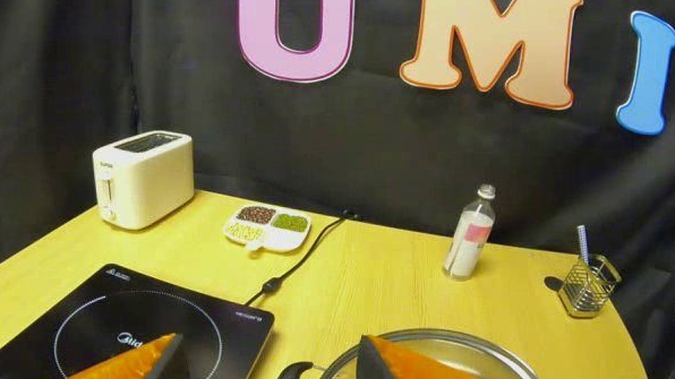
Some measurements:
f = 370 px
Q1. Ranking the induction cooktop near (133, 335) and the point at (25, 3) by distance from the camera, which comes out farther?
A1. The point at (25, 3) is the more distant one.

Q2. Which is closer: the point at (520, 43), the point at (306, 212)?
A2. The point at (520, 43) is nearer the lens.

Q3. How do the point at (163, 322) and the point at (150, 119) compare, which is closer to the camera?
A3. The point at (163, 322).

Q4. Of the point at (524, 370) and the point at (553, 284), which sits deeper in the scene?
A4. Probably the point at (553, 284).

